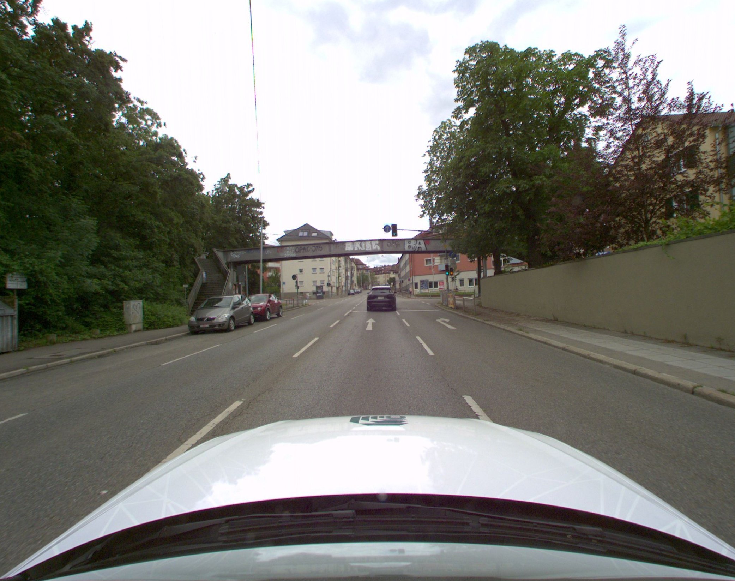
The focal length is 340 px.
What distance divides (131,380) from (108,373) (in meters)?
1.48

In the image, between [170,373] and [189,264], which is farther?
[189,264]

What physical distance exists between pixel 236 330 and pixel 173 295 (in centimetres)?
627

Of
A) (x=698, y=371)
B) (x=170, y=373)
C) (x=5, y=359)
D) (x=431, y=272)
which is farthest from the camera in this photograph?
(x=431, y=272)

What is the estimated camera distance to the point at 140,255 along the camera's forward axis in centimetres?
1638

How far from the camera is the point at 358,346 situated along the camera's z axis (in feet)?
30.0

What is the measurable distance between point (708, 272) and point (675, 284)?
0.80 metres

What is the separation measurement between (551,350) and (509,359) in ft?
5.14

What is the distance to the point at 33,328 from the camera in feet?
39.0

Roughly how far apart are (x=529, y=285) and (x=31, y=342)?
18315 millimetres

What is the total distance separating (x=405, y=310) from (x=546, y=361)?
1668cm

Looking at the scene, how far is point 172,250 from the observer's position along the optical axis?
23.3 metres

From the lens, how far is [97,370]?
25.8ft

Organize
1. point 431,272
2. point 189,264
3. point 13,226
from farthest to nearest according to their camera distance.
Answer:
1. point 431,272
2. point 189,264
3. point 13,226

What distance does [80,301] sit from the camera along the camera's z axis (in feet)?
46.7

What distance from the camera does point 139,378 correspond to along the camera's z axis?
6.75 m

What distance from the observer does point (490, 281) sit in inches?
777

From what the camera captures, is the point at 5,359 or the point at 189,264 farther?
the point at 189,264

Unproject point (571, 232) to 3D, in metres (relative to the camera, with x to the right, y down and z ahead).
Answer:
(6.54, -1.84, 10.81)

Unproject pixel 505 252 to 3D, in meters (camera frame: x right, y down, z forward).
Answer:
(9.10, -2.48, 22.30)

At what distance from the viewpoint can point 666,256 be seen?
7.41 metres

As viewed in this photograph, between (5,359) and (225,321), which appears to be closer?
(5,359)

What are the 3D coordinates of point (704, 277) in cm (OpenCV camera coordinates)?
(670, -25, 668)
